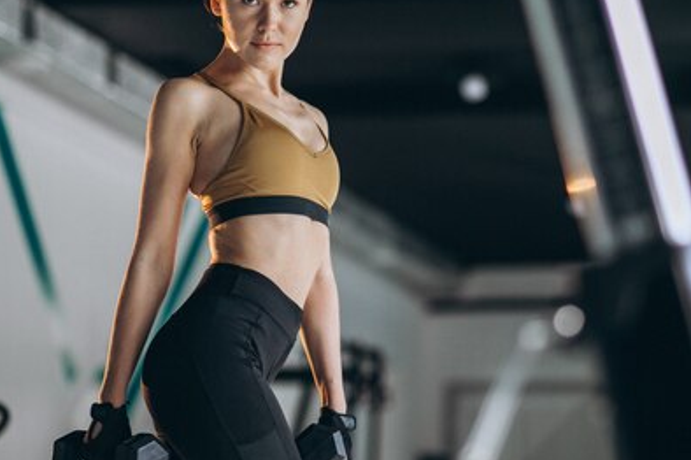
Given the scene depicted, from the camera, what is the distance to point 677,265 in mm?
1334

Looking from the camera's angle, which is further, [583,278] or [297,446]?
[297,446]

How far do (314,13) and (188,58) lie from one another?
1.13 metres

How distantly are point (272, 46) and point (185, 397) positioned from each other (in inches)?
19.5

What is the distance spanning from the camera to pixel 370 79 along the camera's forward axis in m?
8.63

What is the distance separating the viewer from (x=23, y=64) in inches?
285

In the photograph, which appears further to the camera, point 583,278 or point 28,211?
point 28,211

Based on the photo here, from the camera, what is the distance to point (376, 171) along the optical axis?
10400mm

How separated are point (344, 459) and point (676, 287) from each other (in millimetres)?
986

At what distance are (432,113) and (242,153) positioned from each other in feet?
22.1

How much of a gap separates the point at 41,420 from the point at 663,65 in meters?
3.32

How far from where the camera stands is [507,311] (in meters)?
14.5

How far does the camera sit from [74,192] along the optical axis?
26.7 ft

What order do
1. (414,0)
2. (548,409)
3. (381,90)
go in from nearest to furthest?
1. (414,0)
2. (381,90)
3. (548,409)

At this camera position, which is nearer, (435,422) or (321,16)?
(321,16)

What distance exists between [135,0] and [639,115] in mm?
5995

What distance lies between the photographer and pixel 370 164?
10197mm

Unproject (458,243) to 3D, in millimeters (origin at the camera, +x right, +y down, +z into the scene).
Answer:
(882, 103, 13361)

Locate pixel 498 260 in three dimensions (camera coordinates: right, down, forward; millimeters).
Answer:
(1275, 255, 14228)

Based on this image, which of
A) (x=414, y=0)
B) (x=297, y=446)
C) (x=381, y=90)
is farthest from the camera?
(x=381, y=90)

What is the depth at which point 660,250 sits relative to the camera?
1.34 metres

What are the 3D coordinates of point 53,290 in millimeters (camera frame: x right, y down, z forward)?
(-1321, 273, 7817)

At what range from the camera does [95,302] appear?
27.3 ft
